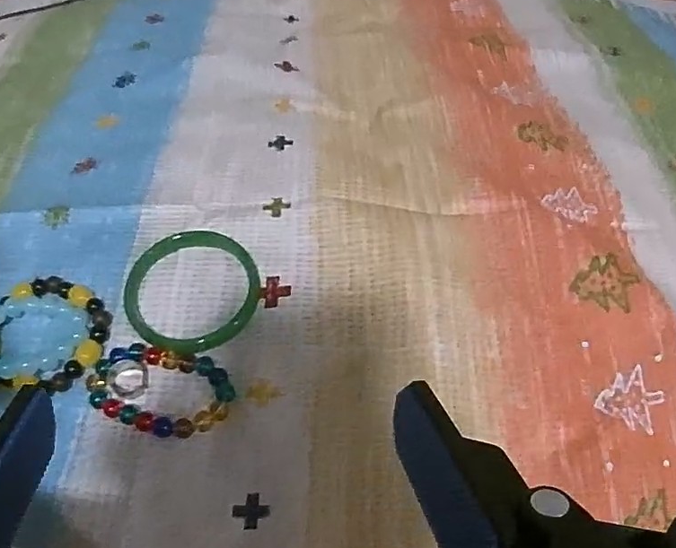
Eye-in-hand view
Q: Need depth of point (65, 125) from the camera.
A: 39 centimetres.
Q: What's the distance from my viewpoint to point (115, 511)?
A: 21 centimetres.
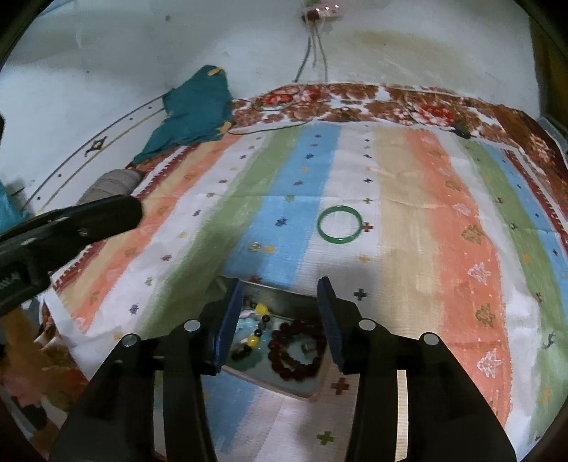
Q: Need depth of point (412, 337) from the camera.
A: 19 centimetres.
Q: What's the distance from my viewpoint to point (118, 219)?
A: 9 centimetres.
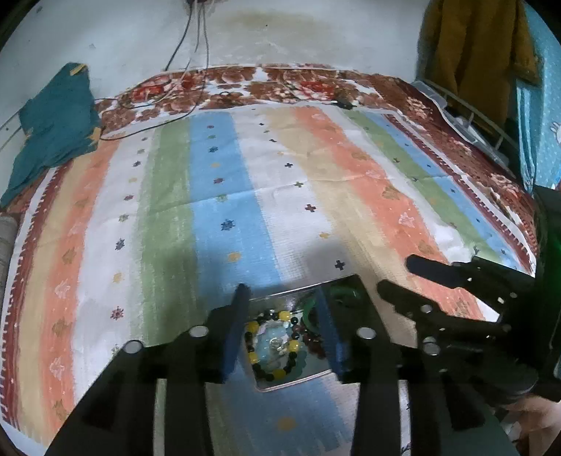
Q: Need depth of point (139, 285) from the camera.
A: 26 centimetres.
Q: What's the distance from my viewpoint to point (401, 296)?
A: 14 centimetres.
